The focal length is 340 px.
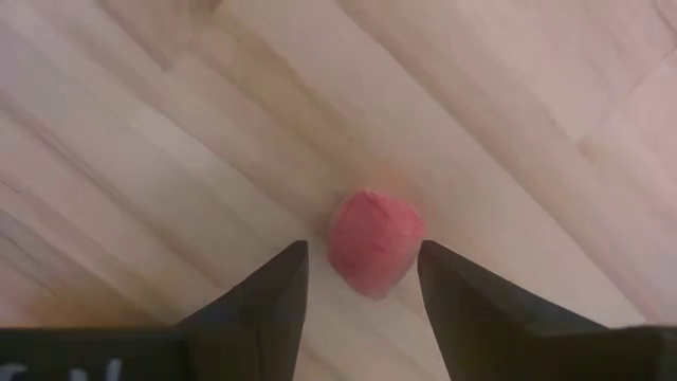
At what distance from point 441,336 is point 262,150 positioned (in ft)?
0.246

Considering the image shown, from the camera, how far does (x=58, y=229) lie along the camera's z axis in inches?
4.22

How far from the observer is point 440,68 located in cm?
11.2

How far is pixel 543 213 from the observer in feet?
0.415

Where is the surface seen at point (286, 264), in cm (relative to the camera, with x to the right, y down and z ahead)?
(-1.2, 1.7, 8.5)

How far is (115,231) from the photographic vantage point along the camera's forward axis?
109 mm

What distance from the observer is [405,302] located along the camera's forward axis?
12.6 cm

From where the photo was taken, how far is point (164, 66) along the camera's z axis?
4.02 inches

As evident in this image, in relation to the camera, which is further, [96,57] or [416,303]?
[416,303]

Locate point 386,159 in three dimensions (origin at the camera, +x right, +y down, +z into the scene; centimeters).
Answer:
(1.7, -1.2, 11.5)

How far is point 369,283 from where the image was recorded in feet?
0.370

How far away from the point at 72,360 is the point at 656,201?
17.9 cm

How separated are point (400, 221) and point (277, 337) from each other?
5.7 centimetres

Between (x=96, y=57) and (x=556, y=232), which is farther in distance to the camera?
(x=556, y=232)

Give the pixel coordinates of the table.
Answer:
(159, 138)

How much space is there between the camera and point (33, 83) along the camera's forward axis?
0.325 ft

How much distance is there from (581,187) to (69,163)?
17.4 cm
